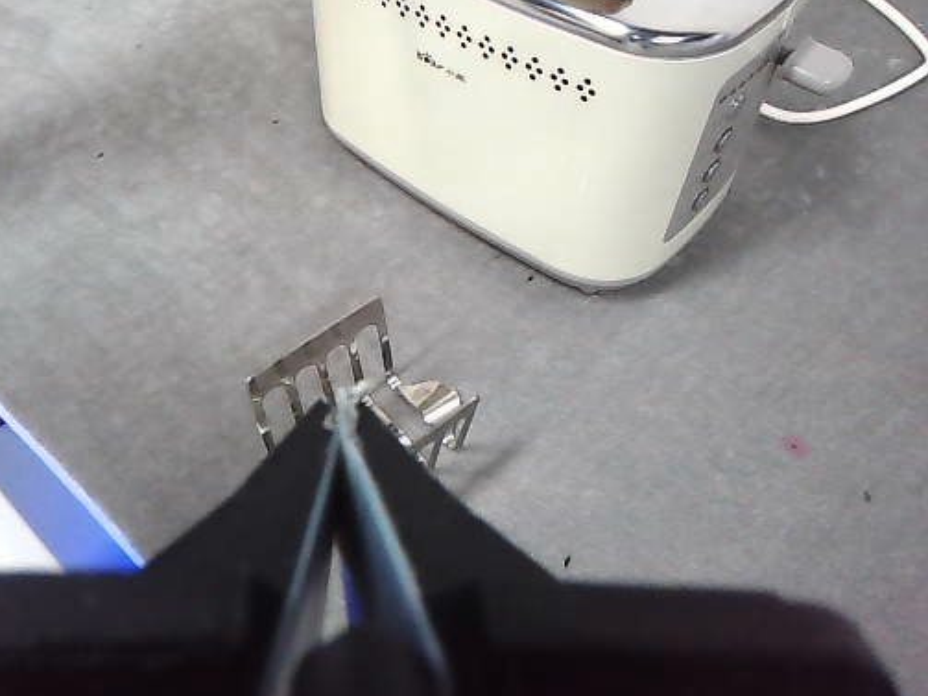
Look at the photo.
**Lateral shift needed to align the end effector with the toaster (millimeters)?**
right 96 mm

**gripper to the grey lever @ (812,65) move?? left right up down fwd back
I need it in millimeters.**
right 216 mm / up 14 mm / forward 282 mm

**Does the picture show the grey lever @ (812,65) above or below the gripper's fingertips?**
above

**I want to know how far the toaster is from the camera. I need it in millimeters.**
378 mm

